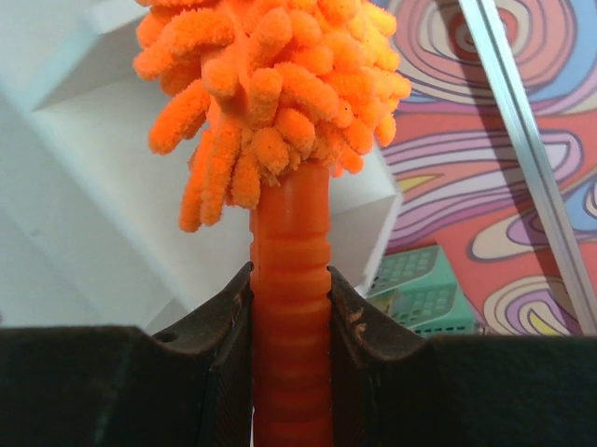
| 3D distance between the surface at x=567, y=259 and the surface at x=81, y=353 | 61.2 centimetres |
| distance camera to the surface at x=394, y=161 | 59.4 centimetres |
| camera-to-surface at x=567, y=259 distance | 50.3 centimetres |
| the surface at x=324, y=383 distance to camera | 10.8 centimetres |
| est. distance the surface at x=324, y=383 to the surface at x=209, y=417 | 5.1 centimetres |
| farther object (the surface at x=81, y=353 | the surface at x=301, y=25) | The surface at x=301, y=25 |
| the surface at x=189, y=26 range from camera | 8.8 centimetres |
